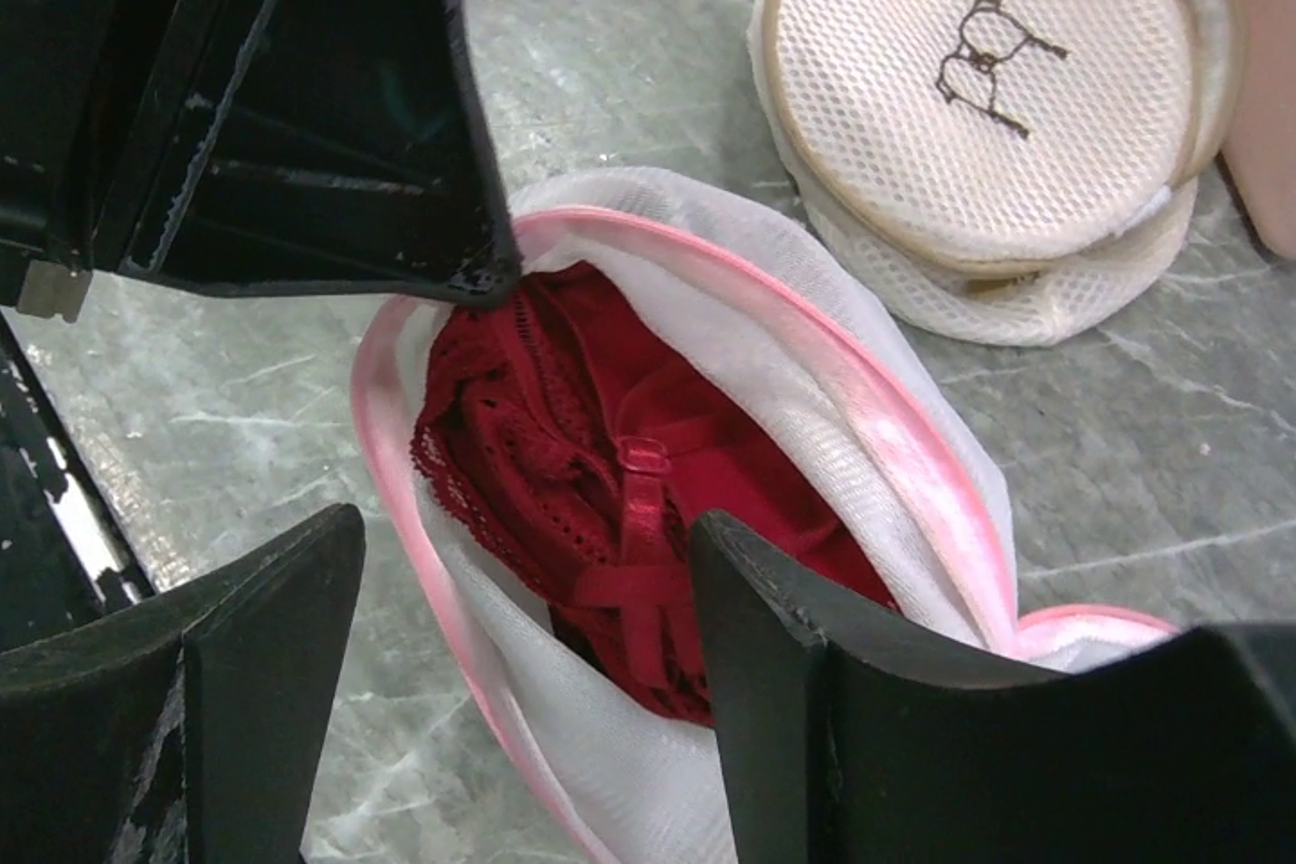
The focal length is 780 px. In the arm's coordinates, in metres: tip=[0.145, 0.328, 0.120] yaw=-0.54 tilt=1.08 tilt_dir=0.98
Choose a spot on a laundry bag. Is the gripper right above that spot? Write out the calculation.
Laundry bag: pixel (999, 126)
Spot straight below the gripper: (521, 534)
Error right in the image ≈ 0.167 m
Error up in the image ≈ 0.144 m
Image right, in the arm's axes = (cos(yaw), sin(yaw)) = (cos(-0.54), sin(-0.54)) = (0.858, -0.514)
Image up, in the arm's axes = (-sin(yaw), cos(yaw)) = (0.514, 0.858)
Move = error right × image right + error up × image up = 0.167 × (0.858, -0.514) + 0.144 × (0.514, 0.858) = (0.217, 0.038) m
Target = tip + move = (0.145, 0.328) + (0.217, 0.038) = (0.362, 0.366) m
Length of the move = √(0.217² + 0.038²) = 0.220 m
Lined up (within 0.02 m)? 0.220 ≥ 0.02, so no
